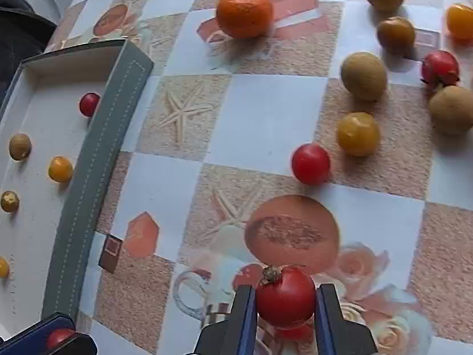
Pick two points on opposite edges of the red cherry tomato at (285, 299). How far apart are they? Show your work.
True span ~ 2.2 cm
Edges: (285, 266), (285, 328)
Span in pixels = 328 - 266 = 62 px
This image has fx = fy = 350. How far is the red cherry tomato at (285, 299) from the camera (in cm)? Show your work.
Distance = focal length * true span / span in pixels = 350 * 2.2 / 62 = 12.4 cm
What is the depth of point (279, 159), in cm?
19.7
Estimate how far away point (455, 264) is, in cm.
15.5
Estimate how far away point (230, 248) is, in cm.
19.7
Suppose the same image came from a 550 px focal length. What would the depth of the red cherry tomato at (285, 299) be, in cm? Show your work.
Distance = focal length * true span / span in pixels = 550 * 2.2 / 62 = 19.5 cm
